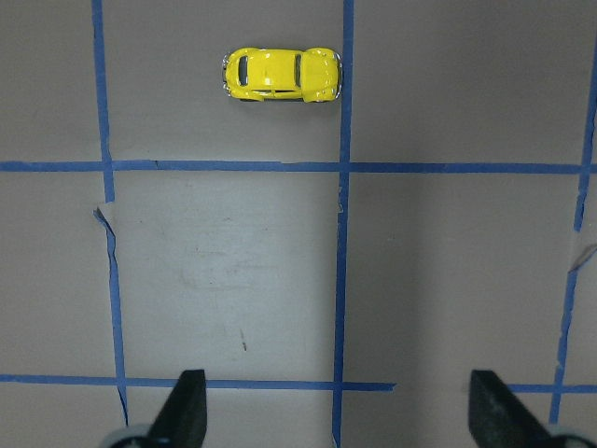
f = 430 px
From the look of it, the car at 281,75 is 39.4 centimeters from the camera.
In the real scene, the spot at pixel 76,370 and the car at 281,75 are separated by 39.0 centimeters, point to point.
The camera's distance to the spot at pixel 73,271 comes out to 46.4 centimeters.
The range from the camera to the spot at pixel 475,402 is 14.1 centimeters.
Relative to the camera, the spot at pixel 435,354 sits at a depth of 47.2 centimeters.
